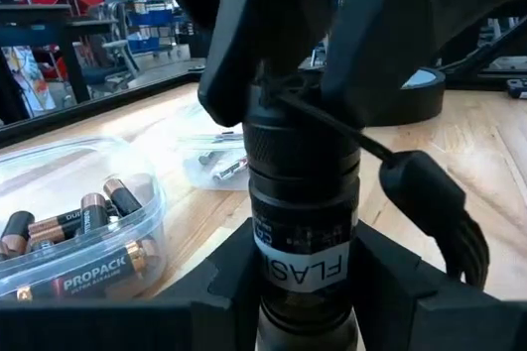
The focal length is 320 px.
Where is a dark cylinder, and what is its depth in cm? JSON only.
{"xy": [303, 157], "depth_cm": 6.8}
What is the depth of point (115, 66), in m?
3.058
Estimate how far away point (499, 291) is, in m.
0.149
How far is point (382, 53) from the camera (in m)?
0.066
